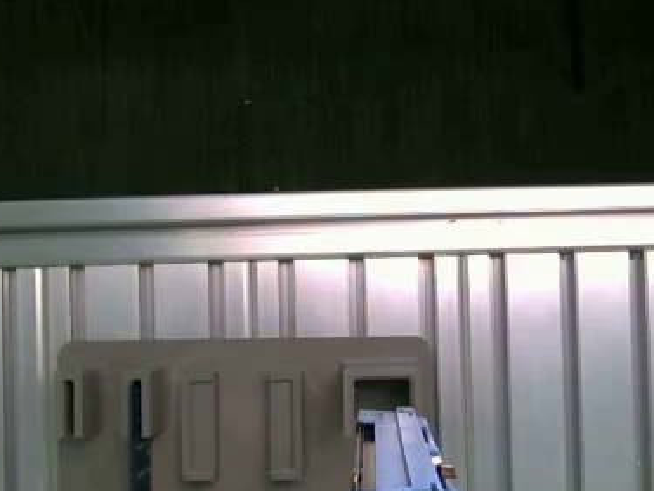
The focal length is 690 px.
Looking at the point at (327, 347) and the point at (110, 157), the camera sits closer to the point at (327, 347).
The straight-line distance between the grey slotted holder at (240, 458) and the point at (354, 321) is 0.10 m.
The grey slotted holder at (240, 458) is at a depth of 0.37 m.
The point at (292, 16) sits 1.24 m from the camera.
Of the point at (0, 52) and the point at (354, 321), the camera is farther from the point at (0, 52).
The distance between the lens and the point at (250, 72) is 1.24 m.
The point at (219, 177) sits 1.23 m from the camera.
